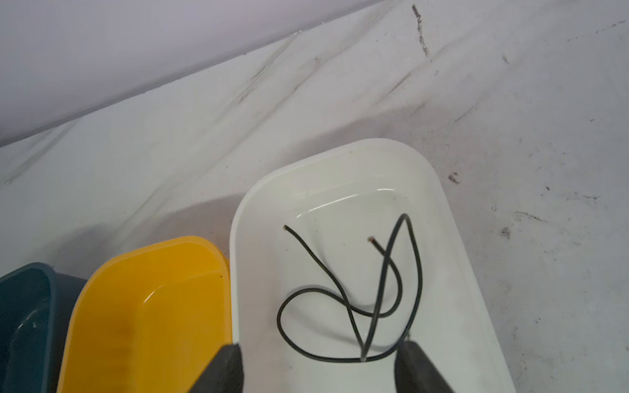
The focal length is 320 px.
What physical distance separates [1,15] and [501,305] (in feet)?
1.994

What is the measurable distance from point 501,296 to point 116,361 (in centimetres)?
34.0

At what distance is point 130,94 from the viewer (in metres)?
0.509

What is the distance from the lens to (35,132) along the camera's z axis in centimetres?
57.5

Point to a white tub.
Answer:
[240, 216]

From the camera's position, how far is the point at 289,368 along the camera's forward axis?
26.9 centimetres

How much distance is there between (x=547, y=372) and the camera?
0.712 ft

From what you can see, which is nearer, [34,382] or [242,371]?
[242,371]

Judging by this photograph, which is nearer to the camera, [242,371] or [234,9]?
[242,371]

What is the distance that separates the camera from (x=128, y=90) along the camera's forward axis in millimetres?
508

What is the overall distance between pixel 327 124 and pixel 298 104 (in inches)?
1.88

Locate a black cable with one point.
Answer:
(311, 291)

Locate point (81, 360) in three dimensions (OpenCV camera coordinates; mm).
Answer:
(-201, 132, 287)

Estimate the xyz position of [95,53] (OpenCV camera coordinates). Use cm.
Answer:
(-30.7, -18.9, 43.9)

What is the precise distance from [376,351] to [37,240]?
0.474 m

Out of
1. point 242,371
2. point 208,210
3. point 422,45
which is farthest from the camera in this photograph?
point 208,210

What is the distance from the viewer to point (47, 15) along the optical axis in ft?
1.259

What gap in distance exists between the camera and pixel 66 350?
0.281m

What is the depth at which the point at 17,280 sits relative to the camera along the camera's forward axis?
34.8 cm
